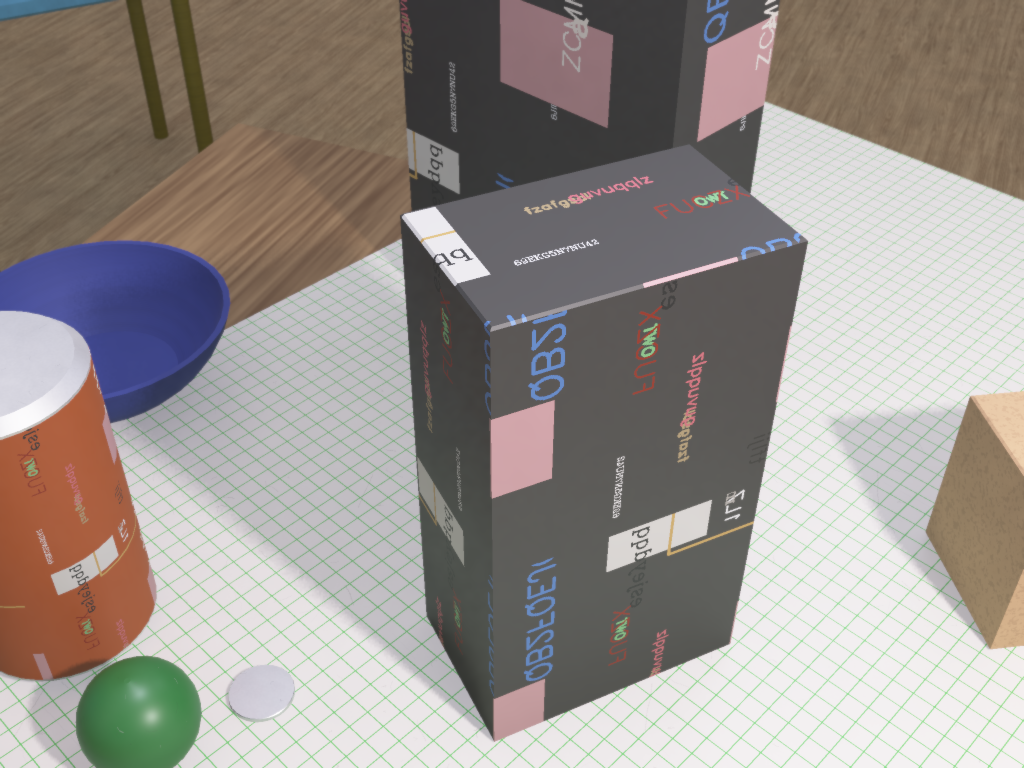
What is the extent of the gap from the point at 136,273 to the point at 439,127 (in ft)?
0.558

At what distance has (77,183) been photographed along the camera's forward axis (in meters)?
2.192

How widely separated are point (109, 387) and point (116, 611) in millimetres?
157

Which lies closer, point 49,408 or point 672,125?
point 49,408

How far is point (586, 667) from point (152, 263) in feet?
1.017

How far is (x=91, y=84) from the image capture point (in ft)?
8.238

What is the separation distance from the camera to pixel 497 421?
31.3cm

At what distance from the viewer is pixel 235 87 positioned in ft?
8.210

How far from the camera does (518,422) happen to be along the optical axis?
317 mm

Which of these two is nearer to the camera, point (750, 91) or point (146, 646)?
point (146, 646)

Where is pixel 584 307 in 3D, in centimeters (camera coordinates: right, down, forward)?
(1.9, -2.0, 30.3)

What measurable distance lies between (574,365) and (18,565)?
7.88 inches

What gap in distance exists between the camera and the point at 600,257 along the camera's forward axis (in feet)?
1.042

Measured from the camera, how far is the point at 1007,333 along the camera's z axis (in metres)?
0.588

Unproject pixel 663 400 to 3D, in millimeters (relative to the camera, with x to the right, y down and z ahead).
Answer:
(43, 5, 339)

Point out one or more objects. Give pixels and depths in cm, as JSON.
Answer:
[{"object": "box", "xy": [592, 422], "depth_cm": 33.1}, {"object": "coin", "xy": [261, 693], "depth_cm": 42.0}]

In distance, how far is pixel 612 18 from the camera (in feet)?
1.428
